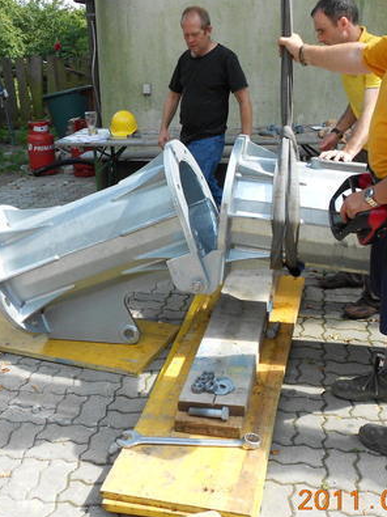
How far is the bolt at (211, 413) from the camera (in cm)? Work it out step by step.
Opposite edges: (188, 414), (229, 413)
True size ≈ 15.7 cm
Apparent size = √((229 − 188)² + (414 − 413)²) = 41 px
Focal length ≈ 630 px
Depth = focal length × true size / apparent size = 630 × 15.7 / 41 = 241.2 cm
